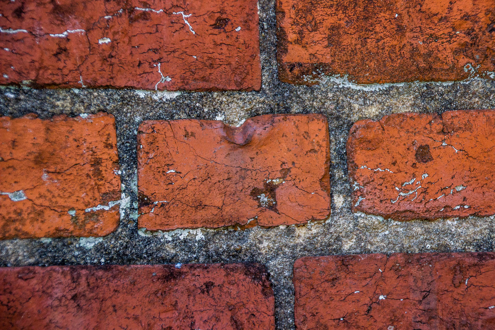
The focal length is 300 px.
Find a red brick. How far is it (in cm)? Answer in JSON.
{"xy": [232, 172], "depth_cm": 16.6}
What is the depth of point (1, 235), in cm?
16.0
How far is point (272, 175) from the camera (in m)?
0.167
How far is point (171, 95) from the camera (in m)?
0.165
